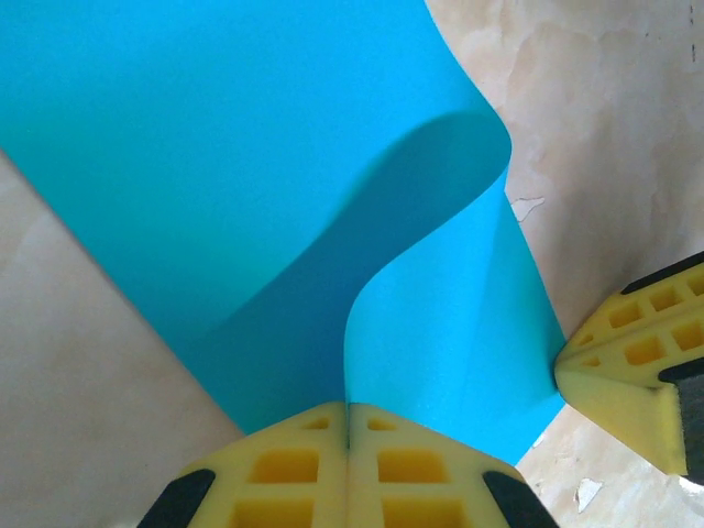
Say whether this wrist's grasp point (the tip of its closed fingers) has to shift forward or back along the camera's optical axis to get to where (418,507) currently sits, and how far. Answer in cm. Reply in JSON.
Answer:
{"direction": "back", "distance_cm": 3.5}

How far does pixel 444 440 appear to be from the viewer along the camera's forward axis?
0.242ft

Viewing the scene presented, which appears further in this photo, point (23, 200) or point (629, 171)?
point (629, 171)

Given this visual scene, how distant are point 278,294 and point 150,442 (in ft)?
0.131

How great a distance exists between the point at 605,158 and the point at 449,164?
82 millimetres

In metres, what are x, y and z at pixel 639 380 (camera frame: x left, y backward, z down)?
(-0.080, -0.116, 0.030)

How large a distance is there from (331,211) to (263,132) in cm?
2.2

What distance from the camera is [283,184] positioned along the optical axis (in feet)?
0.294

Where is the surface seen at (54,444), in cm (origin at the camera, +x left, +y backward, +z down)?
(5.4, -8.0, 3.3)

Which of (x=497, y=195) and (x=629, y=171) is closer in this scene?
(x=497, y=195)

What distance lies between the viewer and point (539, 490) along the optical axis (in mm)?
150

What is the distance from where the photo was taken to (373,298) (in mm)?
98

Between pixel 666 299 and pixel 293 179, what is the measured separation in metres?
0.126

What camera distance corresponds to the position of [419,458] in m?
0.072

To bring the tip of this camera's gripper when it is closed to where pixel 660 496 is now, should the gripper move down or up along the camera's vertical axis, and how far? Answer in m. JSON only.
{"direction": "down", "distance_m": 0.068}

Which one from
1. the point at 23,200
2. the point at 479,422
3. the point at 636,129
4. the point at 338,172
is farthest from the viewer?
the point at 636,129

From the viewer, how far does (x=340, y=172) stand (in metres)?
0.095

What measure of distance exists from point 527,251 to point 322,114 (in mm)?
80

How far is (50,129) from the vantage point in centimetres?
7.2

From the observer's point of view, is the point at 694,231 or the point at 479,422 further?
the point at 694,231

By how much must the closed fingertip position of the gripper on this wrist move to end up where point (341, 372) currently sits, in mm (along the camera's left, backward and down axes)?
(2, -3, -11)

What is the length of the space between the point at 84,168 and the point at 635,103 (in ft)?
0.578

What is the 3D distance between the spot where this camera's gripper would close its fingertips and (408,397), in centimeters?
1.8

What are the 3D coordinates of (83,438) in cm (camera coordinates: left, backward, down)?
(5.0, -8.2, 3.3)

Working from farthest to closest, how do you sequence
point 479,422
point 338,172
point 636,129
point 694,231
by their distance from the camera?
point 694,231
point 636,129
point 479,422
point 338,172

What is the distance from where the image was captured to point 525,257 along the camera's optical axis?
13.4cm

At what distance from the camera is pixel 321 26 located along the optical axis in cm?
9.1
